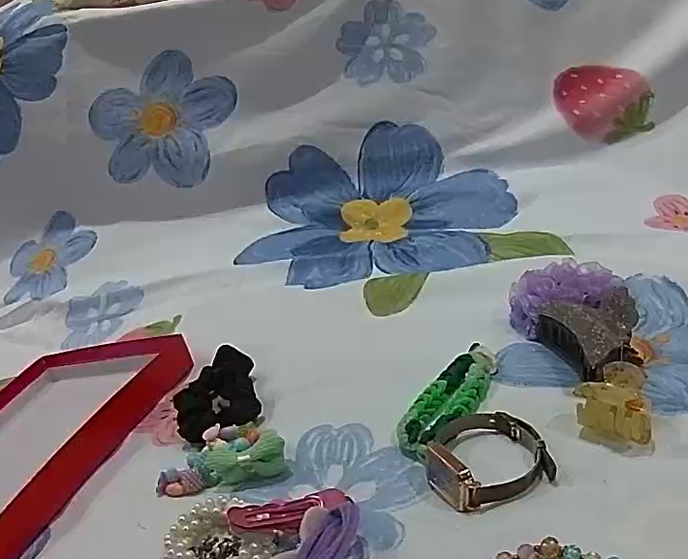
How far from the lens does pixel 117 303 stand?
0.623 metres

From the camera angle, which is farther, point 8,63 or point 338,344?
point 8,63

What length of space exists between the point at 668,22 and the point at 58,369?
2.478ft

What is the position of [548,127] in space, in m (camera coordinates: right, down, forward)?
(0.218, -0.175, 0.620)

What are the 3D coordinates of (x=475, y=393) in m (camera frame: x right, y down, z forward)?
(0.074, 0.064, 0.325)

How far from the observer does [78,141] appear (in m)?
0.689

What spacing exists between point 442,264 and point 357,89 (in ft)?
0.862

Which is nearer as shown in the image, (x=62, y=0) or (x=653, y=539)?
(x=653, y=539)

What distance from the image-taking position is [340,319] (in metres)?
0.465

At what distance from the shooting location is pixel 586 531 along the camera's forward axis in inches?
8.80

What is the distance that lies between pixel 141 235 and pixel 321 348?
1.191 feet

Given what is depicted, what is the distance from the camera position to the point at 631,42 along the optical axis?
1.946ft

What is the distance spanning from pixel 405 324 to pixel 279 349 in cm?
9.6

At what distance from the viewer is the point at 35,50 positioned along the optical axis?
0.666 metres

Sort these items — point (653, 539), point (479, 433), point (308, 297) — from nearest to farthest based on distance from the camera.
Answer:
1. point (653, 539)
2. point (479, 433)
3. point (308, 297)

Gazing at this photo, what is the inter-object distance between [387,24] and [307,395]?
0.468m

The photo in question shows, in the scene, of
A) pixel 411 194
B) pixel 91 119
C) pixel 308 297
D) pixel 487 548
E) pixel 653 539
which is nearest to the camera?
pixel 653 539

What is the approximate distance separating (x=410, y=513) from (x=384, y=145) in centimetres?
47.8

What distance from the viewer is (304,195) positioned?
0.677m

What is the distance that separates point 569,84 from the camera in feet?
2.028

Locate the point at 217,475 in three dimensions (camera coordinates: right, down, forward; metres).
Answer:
(-0.074, 0.107, 0.320)

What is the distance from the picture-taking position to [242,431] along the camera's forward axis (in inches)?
13.54

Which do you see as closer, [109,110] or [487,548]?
[487,548]
